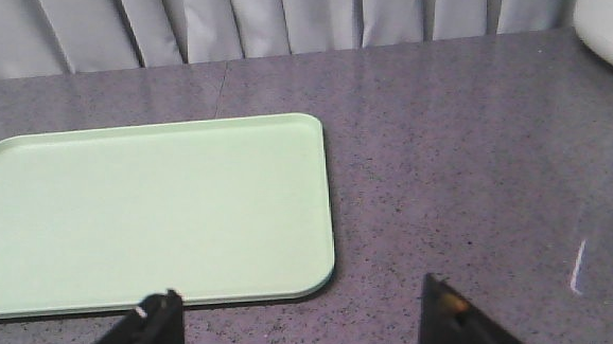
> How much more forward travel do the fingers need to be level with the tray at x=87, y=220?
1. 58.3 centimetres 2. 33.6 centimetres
2
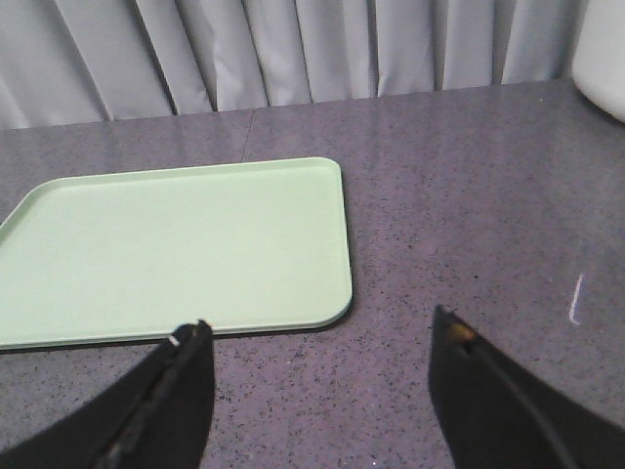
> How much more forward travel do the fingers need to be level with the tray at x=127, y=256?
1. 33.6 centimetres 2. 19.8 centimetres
1
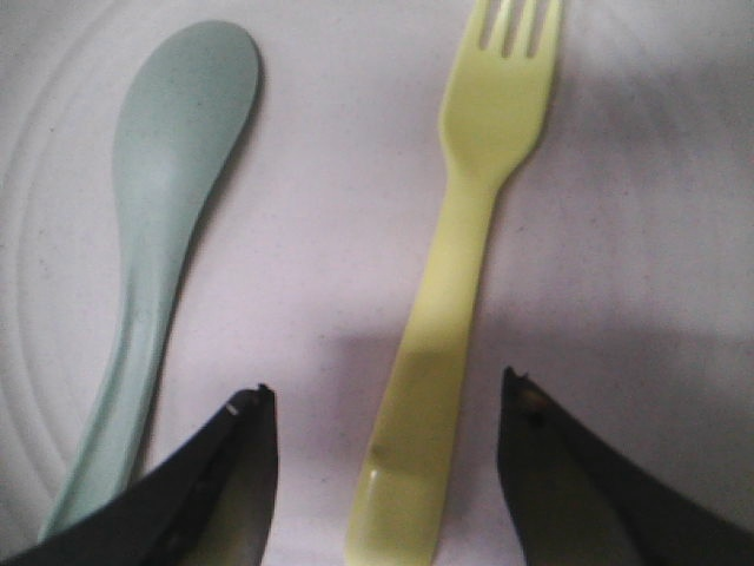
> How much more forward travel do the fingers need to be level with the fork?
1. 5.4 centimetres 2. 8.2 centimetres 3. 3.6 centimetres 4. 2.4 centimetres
1
